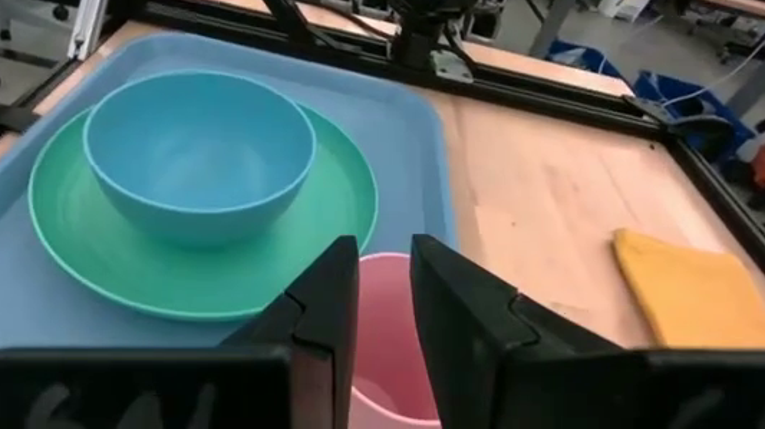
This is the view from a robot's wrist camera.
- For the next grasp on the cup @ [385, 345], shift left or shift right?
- Pretty sure it's right.
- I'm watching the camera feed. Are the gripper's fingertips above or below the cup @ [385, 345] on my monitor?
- In the picture, the gripper's fingertips are above the cup @ [385, 345].
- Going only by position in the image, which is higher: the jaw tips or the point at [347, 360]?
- In the image, the jaw tips appear higher than the point at [347, 360].
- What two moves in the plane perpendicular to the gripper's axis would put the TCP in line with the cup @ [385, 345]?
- You'd move 1.7 centimetres right and 12.9 centimetres down.
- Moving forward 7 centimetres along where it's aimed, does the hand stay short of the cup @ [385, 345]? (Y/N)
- Y
